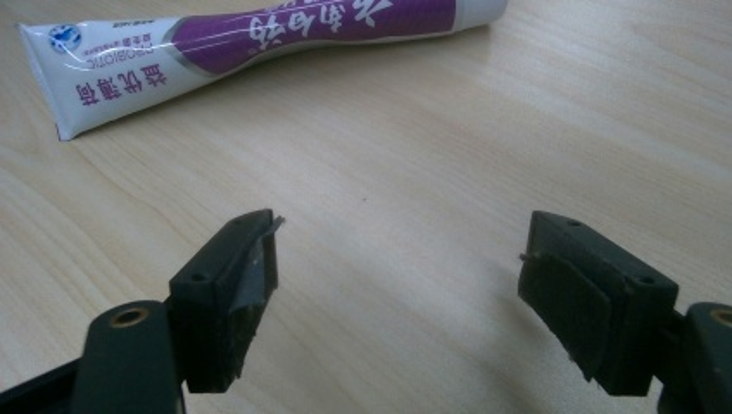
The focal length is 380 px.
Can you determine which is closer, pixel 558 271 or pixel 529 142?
pixel 558 271

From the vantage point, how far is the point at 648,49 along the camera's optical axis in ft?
0.489

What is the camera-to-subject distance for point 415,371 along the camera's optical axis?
10.7 centimetres

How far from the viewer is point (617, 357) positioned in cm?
6.5

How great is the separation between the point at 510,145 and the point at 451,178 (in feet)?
0.084

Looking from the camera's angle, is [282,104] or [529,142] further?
[282,104]

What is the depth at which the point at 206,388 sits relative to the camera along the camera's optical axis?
0.066 meters

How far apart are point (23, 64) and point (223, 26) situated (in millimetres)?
129

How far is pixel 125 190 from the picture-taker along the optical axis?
14.6 centimetres

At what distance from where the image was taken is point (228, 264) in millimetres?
67

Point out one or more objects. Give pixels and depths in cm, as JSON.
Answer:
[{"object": "tube", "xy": [261, 35], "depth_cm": 13.9}]

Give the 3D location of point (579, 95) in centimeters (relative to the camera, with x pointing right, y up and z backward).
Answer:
(8.2, 4.3, -14.3)

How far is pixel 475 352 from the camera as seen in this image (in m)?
0.107

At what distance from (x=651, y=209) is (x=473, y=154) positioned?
59 mm

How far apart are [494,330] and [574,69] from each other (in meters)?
0.109

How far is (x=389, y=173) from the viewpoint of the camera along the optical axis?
137mm

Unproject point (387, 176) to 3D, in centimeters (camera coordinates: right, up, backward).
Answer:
(0.8, 1.1, -13.6)

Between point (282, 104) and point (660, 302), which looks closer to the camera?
point (660, 302)
